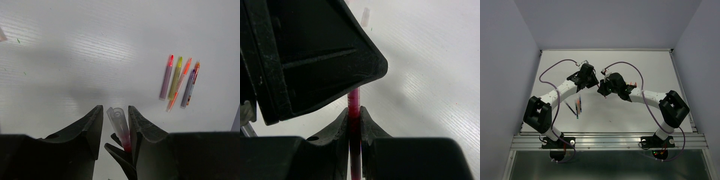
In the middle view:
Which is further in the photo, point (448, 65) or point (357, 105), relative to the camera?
point (448, 65)

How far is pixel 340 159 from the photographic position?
7.4cm

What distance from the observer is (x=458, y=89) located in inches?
8.10

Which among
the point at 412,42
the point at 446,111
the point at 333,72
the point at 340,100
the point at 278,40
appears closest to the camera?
the point at 278,40

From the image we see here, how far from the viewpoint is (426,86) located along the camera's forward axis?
22.1 cm

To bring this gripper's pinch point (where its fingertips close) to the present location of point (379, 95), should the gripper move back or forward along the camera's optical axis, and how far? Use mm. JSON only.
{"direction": "forward", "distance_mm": 96}

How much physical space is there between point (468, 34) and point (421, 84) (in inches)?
3.69

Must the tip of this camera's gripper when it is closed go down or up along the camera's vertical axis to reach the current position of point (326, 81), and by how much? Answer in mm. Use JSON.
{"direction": "up", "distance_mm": 24}

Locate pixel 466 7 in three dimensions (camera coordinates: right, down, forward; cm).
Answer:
(15.3, -12.1, 21.2)

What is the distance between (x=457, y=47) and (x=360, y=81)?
0.188 meters

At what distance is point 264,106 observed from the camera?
2.31 inches

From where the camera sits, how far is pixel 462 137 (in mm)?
198

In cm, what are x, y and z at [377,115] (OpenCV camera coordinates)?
(2.7, 4.0, 24.3)

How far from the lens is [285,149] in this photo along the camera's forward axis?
0.108ft

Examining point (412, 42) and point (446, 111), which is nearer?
point (446, 111)

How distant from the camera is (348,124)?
0.375 ft

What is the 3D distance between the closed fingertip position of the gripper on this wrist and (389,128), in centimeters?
10.6

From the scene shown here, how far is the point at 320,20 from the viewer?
0.237ft

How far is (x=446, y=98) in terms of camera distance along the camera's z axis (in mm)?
210

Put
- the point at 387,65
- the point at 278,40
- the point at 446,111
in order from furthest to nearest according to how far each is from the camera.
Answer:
the point at 446,111 > the point at 387,65 > the point at 278,40

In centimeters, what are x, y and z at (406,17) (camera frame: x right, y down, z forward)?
(7.6, -12.1, 24.2)

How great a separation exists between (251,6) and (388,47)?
0.729ft

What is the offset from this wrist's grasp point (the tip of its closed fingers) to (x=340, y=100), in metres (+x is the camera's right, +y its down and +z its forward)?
(-0.033, -0.002, 0.122)

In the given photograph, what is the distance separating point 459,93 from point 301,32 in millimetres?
216

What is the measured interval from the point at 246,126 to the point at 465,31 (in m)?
0.477

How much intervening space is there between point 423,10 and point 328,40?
22.0 cm
